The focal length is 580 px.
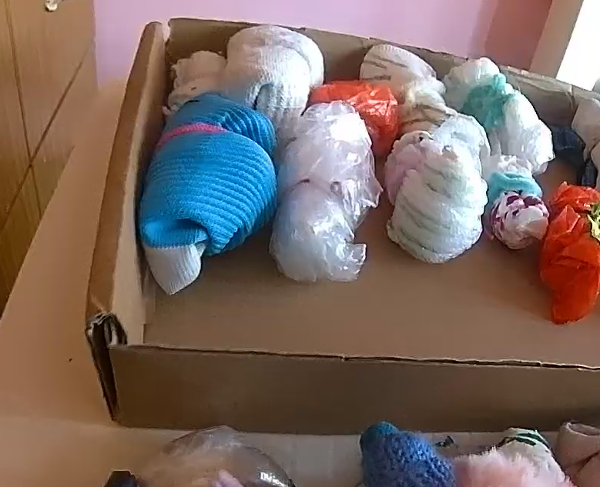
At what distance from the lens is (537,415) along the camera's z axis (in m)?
0.177

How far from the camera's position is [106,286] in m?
0.148

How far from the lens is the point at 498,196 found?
0.884ft

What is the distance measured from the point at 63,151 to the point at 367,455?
1.982 feet

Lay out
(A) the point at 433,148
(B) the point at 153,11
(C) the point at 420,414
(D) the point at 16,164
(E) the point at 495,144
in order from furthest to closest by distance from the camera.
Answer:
(B) the point at 153,11, (D) the point at 16,164, (E) the point at 495,144, (A) the point at 433,148, (C) the point at 420,414

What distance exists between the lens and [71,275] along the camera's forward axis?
0.218 metres

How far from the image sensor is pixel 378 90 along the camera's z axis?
29.1 centimetres

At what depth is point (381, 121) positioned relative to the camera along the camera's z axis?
29.3 cm

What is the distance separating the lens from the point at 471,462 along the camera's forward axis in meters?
0.131

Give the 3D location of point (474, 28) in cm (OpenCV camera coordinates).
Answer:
(27.3, -33.9, 82.7)

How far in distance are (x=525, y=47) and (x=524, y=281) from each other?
0.730 metres

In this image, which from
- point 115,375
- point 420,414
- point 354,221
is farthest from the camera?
point 354,221

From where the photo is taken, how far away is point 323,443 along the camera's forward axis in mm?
176

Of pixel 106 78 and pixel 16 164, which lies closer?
pixel 16 164

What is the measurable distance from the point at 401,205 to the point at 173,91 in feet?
0.431

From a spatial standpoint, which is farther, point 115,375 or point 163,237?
point 163,237

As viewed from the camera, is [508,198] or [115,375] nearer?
[115,375]

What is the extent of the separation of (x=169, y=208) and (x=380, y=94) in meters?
0.146

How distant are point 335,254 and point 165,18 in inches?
26.62

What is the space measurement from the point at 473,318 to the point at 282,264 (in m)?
0.082

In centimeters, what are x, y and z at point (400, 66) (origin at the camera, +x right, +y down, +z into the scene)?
(5.9, -10.2, 32.0)

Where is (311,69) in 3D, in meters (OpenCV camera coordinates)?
(0.008, -0.091, 0.293)

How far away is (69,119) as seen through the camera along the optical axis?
0.673 meters
